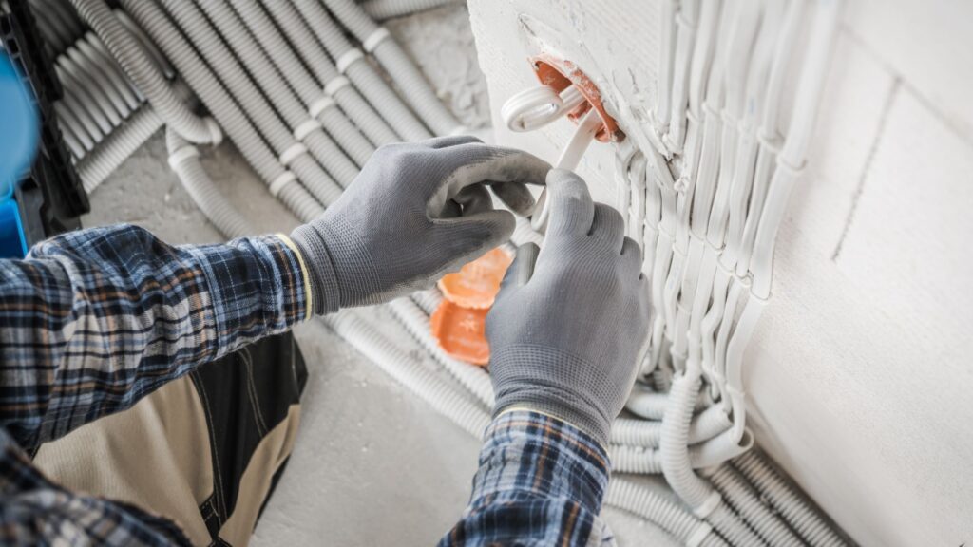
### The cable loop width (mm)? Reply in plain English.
The cable loop is roughly 34 millimetres across.

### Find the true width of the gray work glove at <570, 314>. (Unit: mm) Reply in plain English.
The width of the gray work glove at <570, 314> is 131 millimetres.

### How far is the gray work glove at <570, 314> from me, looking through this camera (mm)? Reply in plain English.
The depth of the gray work glove at <570, 314> is 1063 millimetres.

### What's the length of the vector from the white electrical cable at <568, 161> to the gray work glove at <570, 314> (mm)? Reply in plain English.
Taking depth into account, the white electrical cable at <568, 161> and the gray work glove at <570, 314> are 153 millimetres apart.

